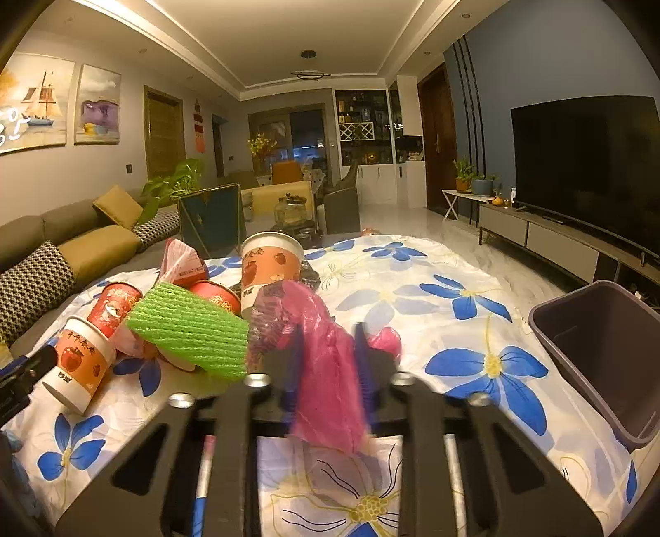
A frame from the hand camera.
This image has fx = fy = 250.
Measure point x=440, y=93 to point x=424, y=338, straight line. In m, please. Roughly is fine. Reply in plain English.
They're about 3.90 metres apart.
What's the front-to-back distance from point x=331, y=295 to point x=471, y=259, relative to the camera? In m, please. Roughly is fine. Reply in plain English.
Roughly 1.44 metres.
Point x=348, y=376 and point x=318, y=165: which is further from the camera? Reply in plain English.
Point x=318, y=165, by depth.
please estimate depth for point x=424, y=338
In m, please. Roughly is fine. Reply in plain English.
0.18 metres or so.
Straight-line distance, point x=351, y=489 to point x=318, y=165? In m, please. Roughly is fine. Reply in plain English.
Roughly 4.89 metres.
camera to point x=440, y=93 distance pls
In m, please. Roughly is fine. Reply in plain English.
Roughly 2.72 metres from the viewpoint.
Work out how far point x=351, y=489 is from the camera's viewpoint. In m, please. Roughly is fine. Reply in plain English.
Roughly 0.10 metres.
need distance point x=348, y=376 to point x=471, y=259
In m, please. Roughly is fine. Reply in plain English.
Estimated: 1.95 metres.
